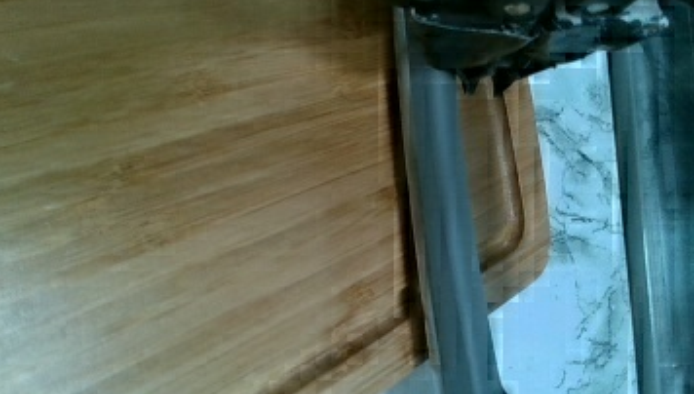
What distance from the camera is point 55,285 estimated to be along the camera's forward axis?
0.410 ft

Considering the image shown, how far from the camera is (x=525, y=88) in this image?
0.716 feet

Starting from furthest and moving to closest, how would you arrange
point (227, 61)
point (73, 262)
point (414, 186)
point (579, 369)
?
point (579, 369)
point (414, 186)
point (227, 61)
point (73, 262)

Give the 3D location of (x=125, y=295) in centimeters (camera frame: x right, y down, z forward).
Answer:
(-4.7, 2.1, 13.3)

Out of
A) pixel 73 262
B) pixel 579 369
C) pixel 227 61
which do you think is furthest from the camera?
pixel 579 369

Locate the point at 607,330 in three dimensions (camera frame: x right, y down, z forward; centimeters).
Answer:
(12.0, 6.2, 27.4)

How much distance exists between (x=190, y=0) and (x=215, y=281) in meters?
0.067

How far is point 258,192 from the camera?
152 mm

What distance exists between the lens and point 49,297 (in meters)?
0.124

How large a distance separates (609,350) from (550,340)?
4.5 cm

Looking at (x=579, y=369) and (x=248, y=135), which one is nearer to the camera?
(x=248, y=135)

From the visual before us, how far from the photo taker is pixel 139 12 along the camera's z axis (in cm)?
13.8

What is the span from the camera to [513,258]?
0.684ft

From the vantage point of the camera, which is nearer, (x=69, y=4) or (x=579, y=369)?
(x=69, y=4)

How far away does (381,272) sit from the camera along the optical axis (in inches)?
6.84

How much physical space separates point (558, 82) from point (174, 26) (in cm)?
18.2

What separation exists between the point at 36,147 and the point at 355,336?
92 millimetres

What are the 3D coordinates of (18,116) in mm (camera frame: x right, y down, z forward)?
(-65, -16, 123)

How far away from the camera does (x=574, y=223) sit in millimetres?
265

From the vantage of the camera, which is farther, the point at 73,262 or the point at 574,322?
the point at 574,322

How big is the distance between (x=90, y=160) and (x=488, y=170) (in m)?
0.127

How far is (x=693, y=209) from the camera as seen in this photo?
0.943 feet

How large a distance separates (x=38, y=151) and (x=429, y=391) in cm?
14.4
